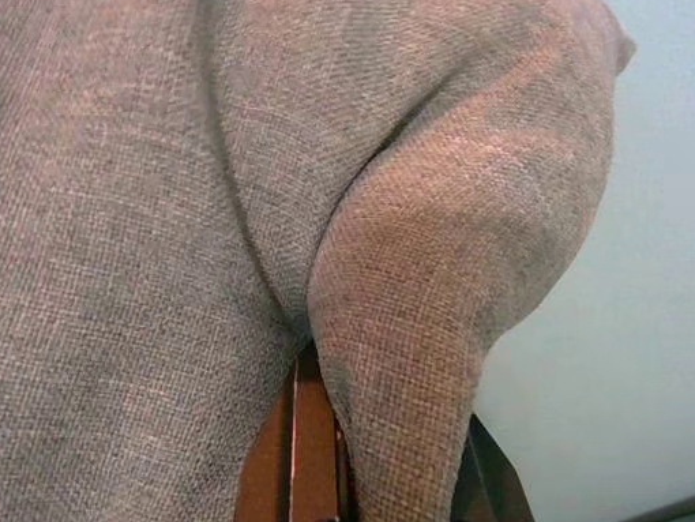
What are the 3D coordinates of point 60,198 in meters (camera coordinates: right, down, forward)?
(-0.041, -0.009, 0.077)

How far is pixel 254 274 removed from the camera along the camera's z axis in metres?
0.093

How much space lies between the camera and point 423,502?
62 millimetres

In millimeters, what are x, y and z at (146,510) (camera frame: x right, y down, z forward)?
(-31, 38, 82)

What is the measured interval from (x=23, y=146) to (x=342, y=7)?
0.177ft

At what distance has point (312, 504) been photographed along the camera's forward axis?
6.2cm

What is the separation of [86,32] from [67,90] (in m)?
0.010

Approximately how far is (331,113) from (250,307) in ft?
0.113

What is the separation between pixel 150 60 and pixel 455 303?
0.194 feet

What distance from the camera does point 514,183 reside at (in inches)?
3.37

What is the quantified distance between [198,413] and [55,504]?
0.024 meters

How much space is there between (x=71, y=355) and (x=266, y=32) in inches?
2.31

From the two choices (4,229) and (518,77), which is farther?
(518,77)

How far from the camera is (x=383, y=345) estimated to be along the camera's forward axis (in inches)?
2.69

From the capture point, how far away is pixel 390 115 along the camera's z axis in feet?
0.299

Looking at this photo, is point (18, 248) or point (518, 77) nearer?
point (18, 248)

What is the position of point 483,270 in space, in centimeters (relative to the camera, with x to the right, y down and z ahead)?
(1.8, 0.1, 7.6)

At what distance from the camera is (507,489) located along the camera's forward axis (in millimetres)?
66

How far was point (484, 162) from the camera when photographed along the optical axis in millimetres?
86

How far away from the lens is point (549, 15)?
0.103 meters
